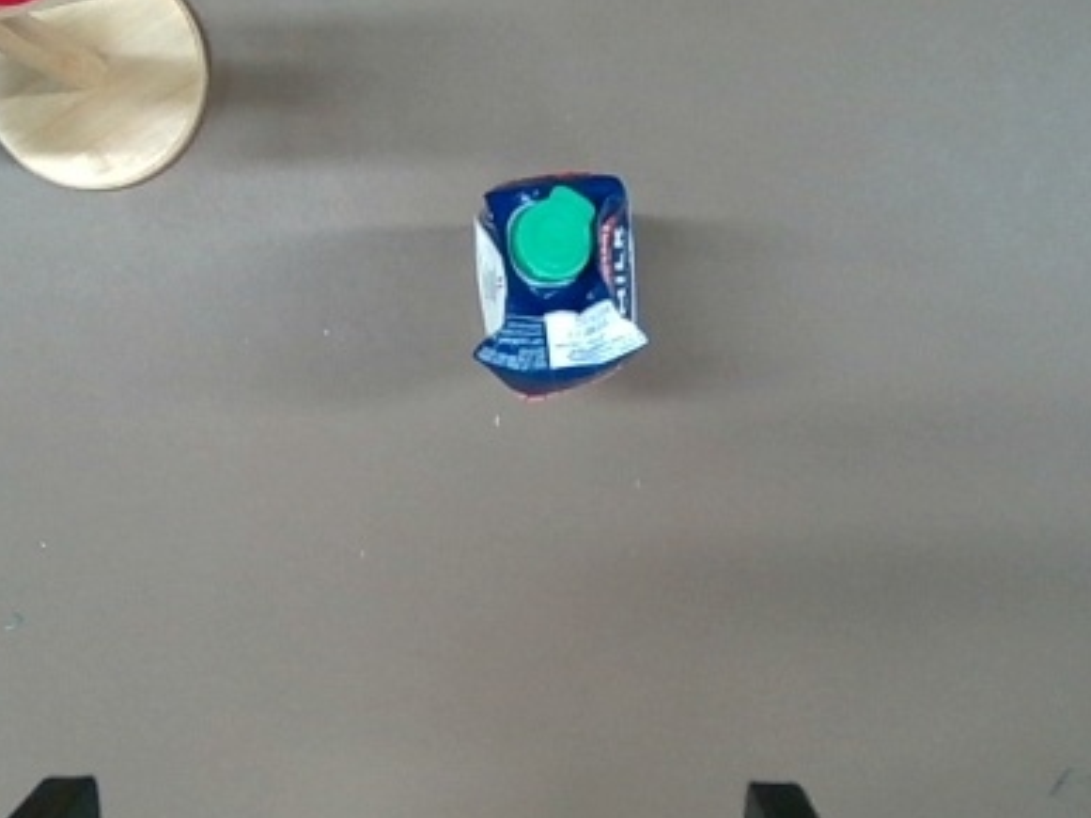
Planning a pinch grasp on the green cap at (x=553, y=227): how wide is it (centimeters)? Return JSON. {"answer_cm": 3.2}
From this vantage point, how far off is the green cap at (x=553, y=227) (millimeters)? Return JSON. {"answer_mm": 409}
